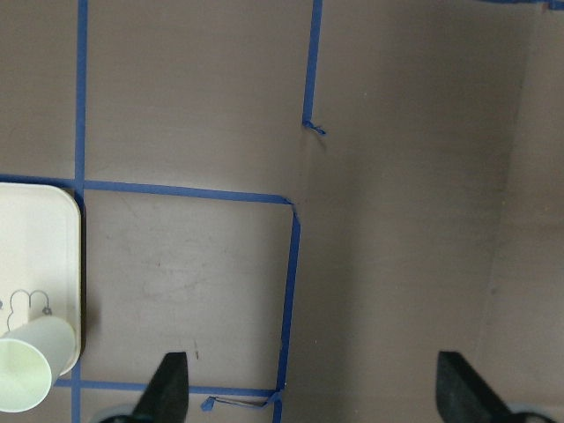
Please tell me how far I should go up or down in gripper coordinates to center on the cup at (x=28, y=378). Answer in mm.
It's 149 mm down in the gripper's frame.
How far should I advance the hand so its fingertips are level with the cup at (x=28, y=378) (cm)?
26 cm.
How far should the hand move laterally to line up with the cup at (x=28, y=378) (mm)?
287 mm left, more or less.
